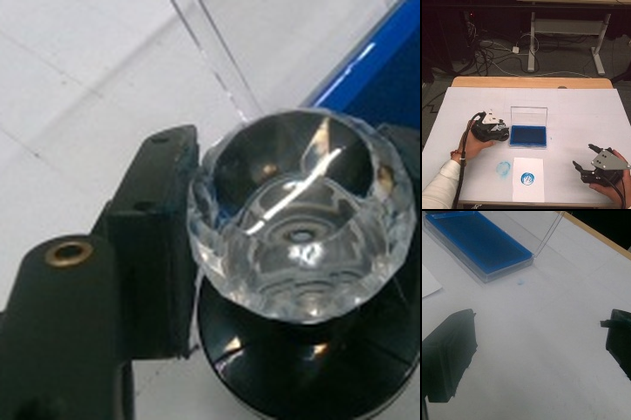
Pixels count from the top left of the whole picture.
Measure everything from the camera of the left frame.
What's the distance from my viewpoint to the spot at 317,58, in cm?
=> 17.7
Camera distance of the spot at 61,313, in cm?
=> 6.7
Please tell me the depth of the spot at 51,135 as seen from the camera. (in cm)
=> 18.4
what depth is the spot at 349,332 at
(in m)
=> 0.101
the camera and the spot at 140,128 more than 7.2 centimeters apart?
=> yes
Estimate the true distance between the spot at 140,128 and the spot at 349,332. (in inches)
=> 4.1
